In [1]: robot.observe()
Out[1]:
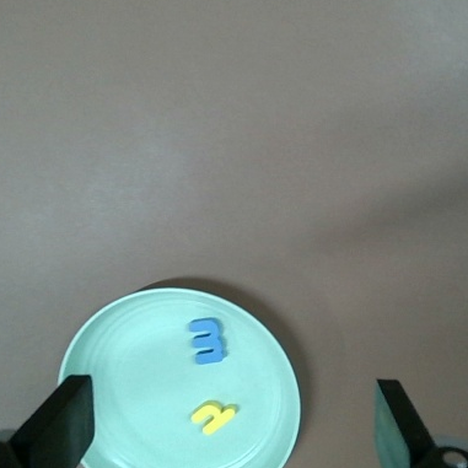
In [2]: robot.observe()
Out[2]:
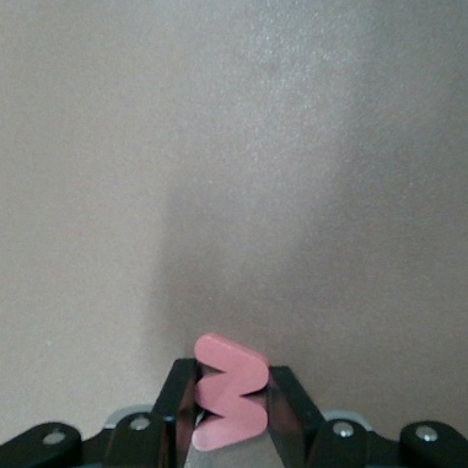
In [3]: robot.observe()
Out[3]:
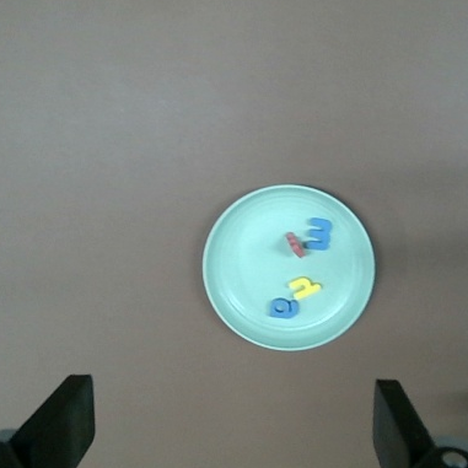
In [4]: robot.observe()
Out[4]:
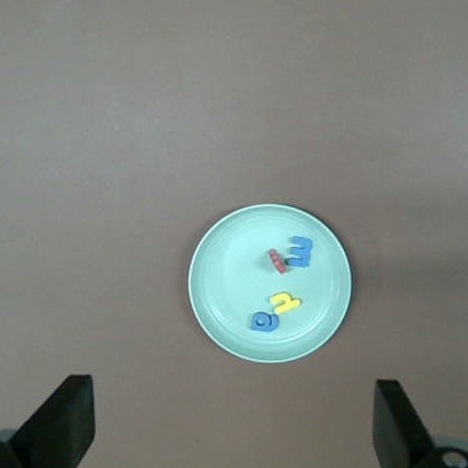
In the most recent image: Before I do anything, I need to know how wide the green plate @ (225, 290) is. 0.20 meters
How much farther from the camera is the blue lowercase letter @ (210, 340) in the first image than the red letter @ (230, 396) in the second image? 0.24 meters
